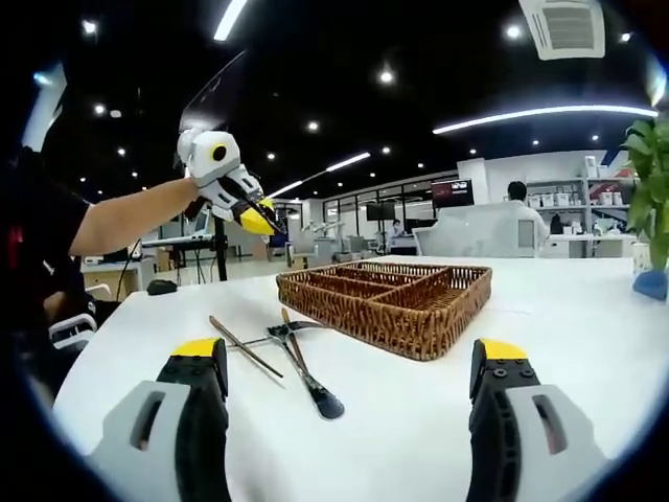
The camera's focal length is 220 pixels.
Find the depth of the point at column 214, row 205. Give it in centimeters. About 25.5 cm
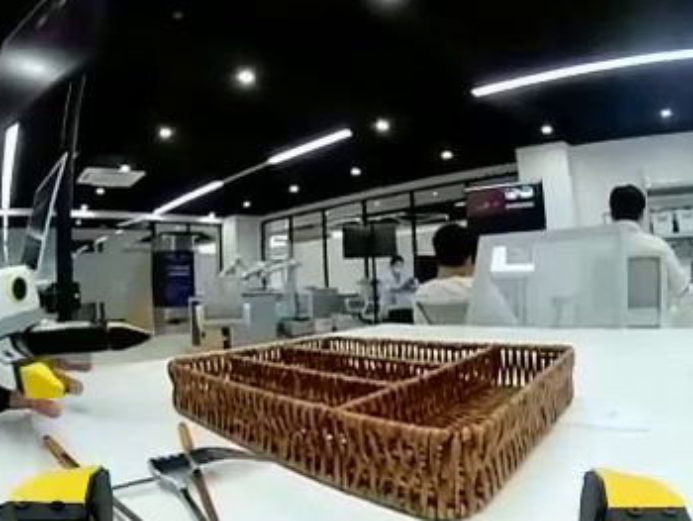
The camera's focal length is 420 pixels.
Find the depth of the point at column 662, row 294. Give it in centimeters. About 167.8 cm
